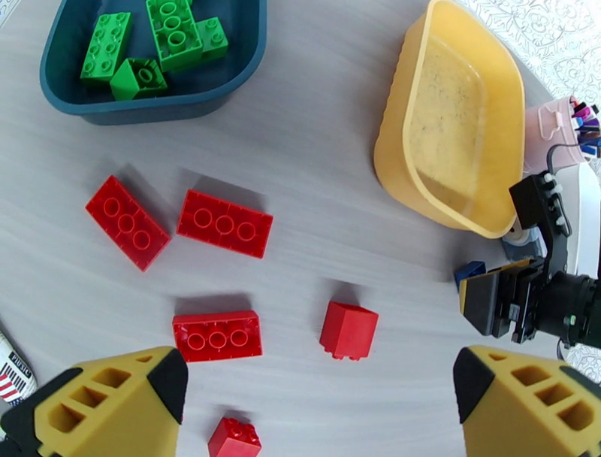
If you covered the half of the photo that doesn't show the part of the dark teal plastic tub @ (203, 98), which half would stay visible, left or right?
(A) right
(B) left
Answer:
B
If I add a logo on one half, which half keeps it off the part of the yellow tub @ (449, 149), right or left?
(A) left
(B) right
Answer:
A
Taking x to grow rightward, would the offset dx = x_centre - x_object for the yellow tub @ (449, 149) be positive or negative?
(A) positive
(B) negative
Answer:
B
